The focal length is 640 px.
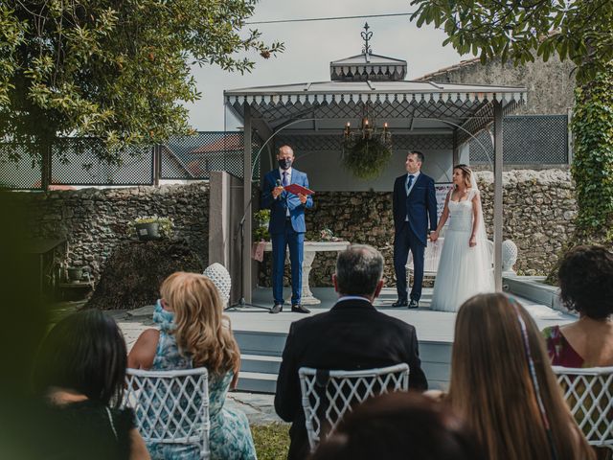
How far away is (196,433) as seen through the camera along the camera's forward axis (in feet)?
9.94

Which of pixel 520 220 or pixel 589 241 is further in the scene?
pixel 520 220

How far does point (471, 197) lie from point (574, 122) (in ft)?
13.5

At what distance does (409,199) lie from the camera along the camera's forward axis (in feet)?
26.0

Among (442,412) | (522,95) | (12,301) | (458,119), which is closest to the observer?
(12,301)

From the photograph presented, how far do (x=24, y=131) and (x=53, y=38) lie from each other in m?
7.27

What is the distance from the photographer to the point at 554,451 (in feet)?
5.37

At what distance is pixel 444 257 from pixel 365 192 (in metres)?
4.35

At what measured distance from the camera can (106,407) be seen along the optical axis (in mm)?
1937

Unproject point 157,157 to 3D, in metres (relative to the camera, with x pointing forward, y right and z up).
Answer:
(12.87, -3.01, 1.46)

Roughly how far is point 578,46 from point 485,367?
4.12 meters

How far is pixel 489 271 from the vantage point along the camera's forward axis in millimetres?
8227

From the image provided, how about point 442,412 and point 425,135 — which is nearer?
point 442,412

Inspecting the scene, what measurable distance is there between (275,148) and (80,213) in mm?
3947

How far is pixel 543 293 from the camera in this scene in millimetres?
8844

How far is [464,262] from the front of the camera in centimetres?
800

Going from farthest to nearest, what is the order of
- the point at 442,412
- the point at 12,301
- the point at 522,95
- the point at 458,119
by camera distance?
the point at 458,119
the point at 522,95
the point at 442,412
the point at 12,301

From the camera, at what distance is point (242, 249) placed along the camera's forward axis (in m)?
8.70

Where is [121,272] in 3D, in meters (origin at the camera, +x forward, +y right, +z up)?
(11.29, -3.29, -0.76)

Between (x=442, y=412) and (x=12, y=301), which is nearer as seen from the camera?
(x=12, y=301)

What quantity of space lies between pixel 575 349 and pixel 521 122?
1153 centimetres

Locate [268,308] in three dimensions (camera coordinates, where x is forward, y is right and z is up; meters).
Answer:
(8.20, -0.49, -1.01)

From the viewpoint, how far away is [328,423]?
262cm
